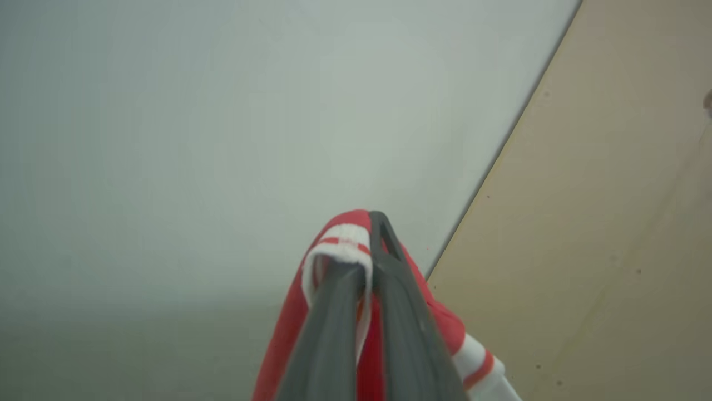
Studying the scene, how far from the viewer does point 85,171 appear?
330mm

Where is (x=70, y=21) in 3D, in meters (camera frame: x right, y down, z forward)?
(-0.303, -0.183, 0.268)

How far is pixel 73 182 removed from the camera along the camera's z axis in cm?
32.9

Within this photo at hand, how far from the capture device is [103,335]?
0.418m

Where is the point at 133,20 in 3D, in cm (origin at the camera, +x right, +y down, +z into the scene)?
(-24.6, -19.1, 28.7)

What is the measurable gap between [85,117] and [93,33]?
0.095m

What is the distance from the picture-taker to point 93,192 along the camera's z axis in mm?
342

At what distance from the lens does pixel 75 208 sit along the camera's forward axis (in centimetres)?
34.1

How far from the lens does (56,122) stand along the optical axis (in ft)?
0.982

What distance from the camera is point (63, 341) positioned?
15.59 inches

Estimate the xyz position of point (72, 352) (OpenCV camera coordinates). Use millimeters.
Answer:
(-455, 256, 407)

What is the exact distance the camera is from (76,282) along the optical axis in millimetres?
373

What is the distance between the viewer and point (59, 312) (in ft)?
1.248
